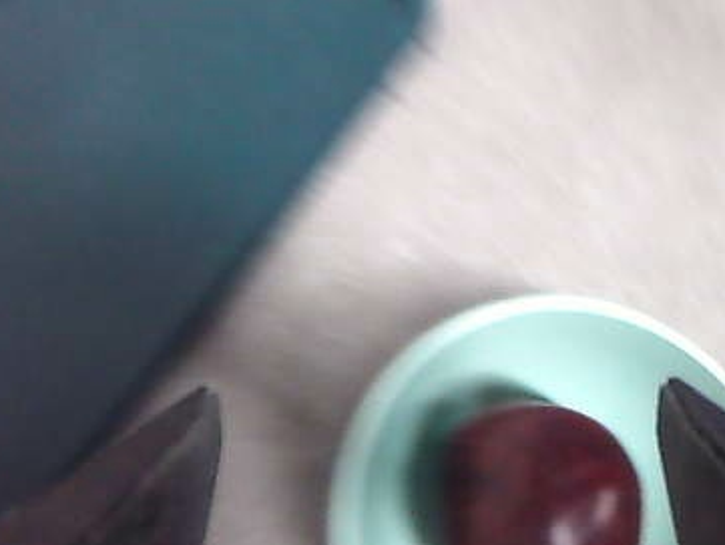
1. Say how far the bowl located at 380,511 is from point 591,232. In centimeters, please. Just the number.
12.3
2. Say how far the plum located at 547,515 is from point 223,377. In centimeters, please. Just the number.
12.3
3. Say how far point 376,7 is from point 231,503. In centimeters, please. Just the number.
19.1
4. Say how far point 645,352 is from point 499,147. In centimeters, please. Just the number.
10.5
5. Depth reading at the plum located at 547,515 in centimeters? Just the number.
23.3
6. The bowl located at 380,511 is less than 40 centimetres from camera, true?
yes
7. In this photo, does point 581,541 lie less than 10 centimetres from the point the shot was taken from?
no
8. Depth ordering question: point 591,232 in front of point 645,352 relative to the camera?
no
